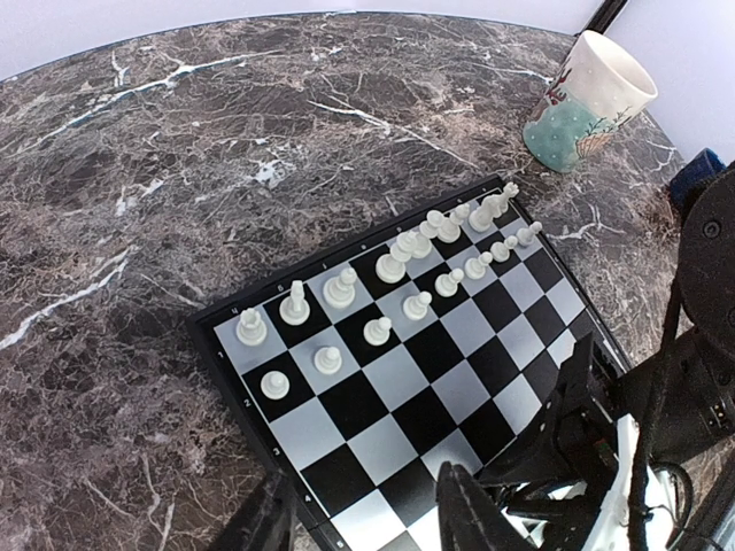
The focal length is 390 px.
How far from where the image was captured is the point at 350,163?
31.7 centimetres

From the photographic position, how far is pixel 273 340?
22.6 centimetres

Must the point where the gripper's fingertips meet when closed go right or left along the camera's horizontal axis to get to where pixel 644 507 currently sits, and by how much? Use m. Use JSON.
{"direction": "right", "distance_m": 0.096}

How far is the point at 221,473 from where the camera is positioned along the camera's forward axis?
202 millimetres

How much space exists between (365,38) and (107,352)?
41.8cm

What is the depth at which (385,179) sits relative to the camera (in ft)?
1.043

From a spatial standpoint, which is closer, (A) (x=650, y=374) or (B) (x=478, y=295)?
(A) (x=650, y=374)

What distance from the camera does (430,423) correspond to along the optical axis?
0.739 feet

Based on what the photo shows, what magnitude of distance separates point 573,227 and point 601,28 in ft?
2.056

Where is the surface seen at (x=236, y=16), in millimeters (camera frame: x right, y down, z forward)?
(-148, -318, 394)

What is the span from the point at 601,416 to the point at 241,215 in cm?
25.3

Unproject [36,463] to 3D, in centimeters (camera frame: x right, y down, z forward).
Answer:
(-20.2, 11.7, 17.0)

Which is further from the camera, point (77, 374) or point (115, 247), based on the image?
point (115, 247)

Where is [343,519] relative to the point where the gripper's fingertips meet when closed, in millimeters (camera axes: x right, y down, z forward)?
(-10, 81, 99)

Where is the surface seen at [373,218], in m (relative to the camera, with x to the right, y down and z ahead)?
(0.012, -0.044, 0.299)

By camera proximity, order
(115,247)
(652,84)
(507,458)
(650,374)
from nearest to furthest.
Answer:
(650,374) < (507,458) < (115,247) < (652,84)

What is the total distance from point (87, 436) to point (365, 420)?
0.173 meters

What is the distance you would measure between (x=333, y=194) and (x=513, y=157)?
202 millimetres

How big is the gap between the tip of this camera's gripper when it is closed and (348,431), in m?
0.126

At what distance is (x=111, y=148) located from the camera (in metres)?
0.273

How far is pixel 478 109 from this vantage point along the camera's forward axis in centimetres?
39.3

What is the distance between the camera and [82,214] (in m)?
0.245

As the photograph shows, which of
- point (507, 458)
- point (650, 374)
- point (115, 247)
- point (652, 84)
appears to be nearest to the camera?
point (650, 374)

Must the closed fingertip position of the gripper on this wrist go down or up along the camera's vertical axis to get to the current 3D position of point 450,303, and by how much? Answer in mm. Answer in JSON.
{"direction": "up", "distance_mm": 36}

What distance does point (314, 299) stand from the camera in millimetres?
243

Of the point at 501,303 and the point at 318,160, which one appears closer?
the point at 501,303

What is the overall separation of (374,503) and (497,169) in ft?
1.013
